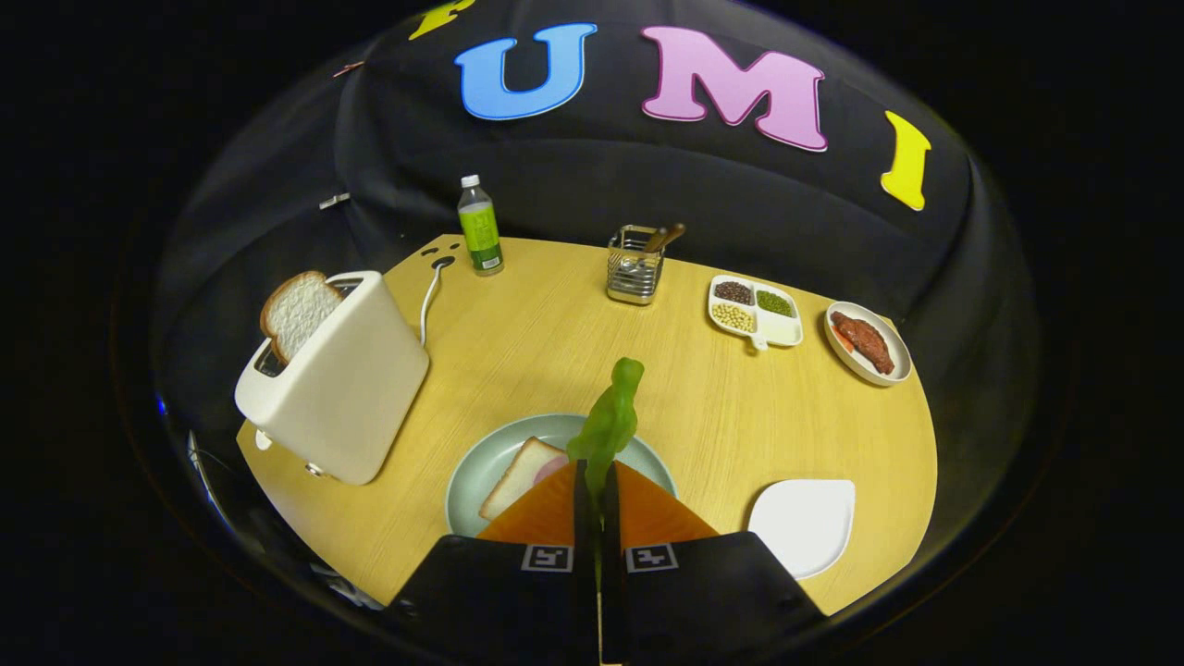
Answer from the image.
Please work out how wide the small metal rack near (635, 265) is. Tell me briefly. That'd be about 3.1 in.
